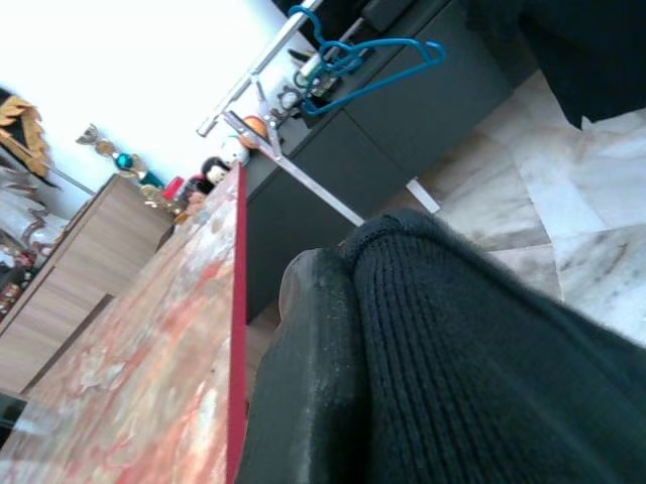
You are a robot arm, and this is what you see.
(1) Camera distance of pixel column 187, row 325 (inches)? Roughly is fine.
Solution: 21 inches.
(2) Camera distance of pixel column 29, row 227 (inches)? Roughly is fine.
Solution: 52 inches.
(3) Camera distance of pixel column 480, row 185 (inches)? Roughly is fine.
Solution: 52 inches.
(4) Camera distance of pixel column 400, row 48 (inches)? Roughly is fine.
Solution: 40 inches.
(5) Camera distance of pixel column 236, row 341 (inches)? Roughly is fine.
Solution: 18 inches.
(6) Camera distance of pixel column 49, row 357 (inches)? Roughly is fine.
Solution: 48 inches.
